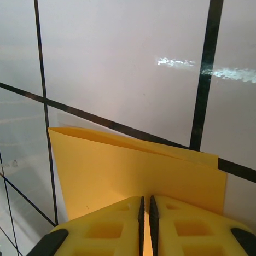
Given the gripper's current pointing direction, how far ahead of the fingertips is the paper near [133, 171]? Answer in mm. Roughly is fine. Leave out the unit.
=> 8
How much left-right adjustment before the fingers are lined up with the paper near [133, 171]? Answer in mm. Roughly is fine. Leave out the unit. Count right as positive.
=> -7
